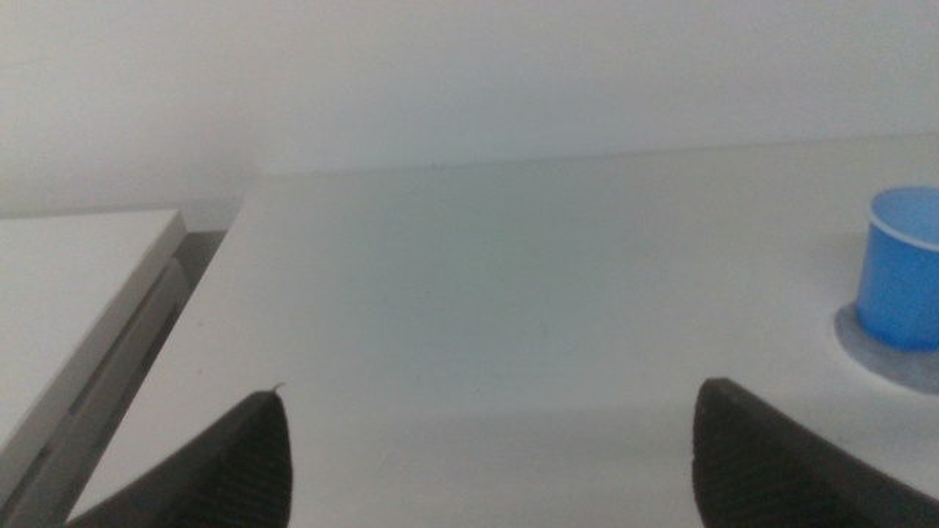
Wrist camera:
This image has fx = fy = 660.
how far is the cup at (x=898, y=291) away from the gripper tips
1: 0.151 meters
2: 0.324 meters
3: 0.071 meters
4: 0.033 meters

2

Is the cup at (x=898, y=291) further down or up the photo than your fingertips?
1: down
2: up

2

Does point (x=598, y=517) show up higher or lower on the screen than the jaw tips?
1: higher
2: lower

2

